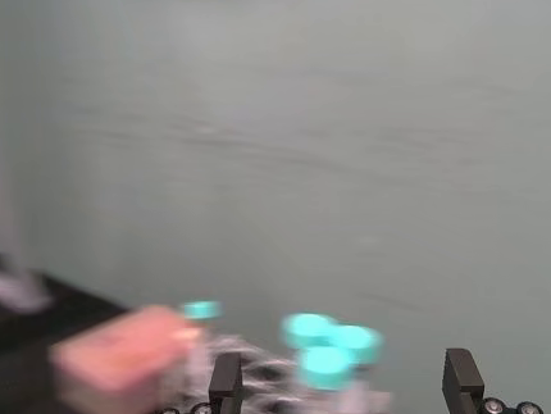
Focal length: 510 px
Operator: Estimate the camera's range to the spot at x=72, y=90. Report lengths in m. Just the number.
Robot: 1.179
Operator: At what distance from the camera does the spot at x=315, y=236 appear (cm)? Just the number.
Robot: 87.4
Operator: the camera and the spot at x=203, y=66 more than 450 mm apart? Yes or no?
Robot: Yes
